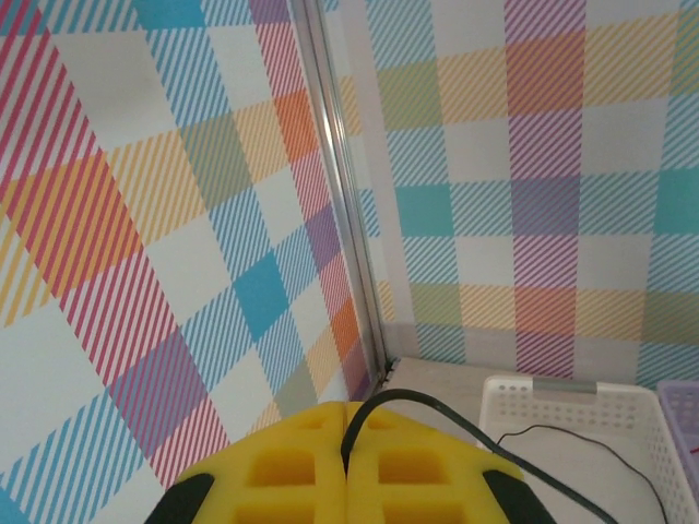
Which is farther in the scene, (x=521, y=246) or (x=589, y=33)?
(x=521, y=246)

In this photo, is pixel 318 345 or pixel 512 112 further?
pixel 318 345

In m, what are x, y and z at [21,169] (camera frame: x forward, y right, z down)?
(0.294, -0.223, -0.065)

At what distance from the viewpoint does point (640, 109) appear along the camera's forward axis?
1.655 feet

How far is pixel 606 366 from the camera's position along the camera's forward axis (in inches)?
26.51

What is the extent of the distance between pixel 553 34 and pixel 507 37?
0.170 feet

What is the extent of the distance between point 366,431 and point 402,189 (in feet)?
2.058

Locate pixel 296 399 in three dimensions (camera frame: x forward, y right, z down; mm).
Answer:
(614, -67, 194)

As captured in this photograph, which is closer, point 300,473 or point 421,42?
point 300,473

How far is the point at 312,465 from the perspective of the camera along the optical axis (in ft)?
0.227

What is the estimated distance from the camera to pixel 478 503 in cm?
5.6

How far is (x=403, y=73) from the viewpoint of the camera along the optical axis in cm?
59.7

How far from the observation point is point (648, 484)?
51.8 cm

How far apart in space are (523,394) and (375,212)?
0.361 metres

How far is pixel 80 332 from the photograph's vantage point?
1.091 ft

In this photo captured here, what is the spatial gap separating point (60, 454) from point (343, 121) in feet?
1.791

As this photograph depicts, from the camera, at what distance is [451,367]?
0.779 meters

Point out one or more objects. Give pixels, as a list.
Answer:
- cable (441, 406)
